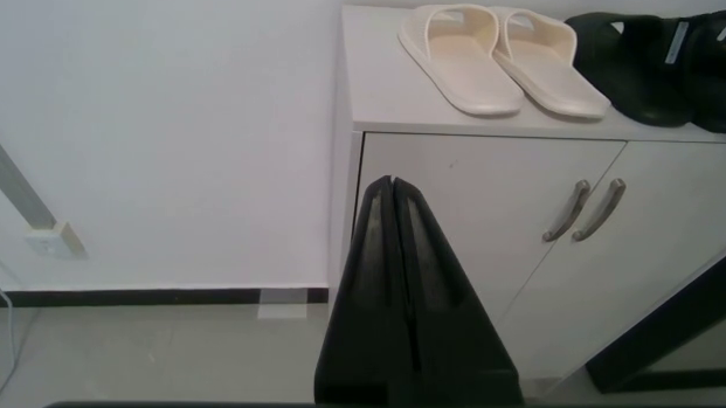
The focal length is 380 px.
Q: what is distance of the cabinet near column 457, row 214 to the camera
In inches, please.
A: 12.7 in
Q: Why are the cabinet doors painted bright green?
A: They aren't green; they're white.
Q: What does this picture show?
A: A black gripper points toward a white two-door cabinet with pale slippers and black footwear on top, beside a plain white wall and a light shiny floor.
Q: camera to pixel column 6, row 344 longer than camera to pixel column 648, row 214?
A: yes
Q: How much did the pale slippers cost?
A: The photo doesn't show what the slippers cost, so I can't tell.
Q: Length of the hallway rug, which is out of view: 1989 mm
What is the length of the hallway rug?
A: The hallway rug is 1989 mm long.
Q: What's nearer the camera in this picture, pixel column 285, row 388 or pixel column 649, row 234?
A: pixel column 649, row 234
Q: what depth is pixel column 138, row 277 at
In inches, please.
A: 27.4 in
